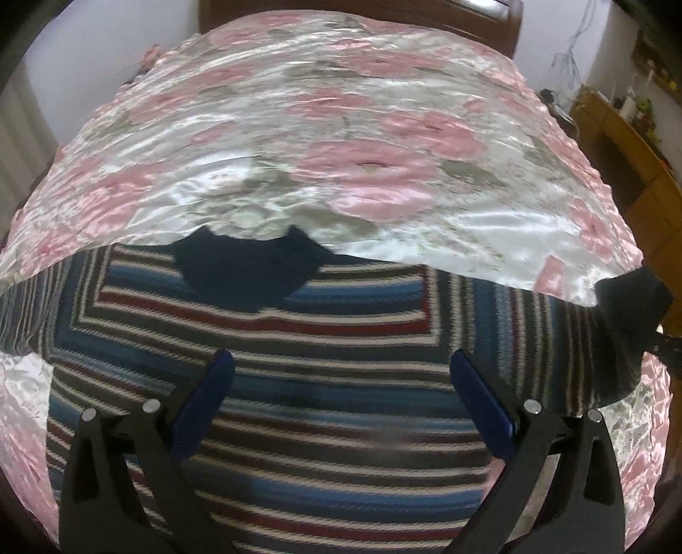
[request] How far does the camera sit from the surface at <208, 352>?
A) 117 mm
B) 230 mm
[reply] B
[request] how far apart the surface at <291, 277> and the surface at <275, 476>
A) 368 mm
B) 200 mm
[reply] B
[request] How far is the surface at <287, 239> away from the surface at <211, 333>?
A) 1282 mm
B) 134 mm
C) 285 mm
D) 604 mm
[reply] B
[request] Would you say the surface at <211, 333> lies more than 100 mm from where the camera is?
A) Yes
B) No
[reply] A
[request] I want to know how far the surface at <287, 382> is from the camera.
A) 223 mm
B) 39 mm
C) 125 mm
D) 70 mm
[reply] A
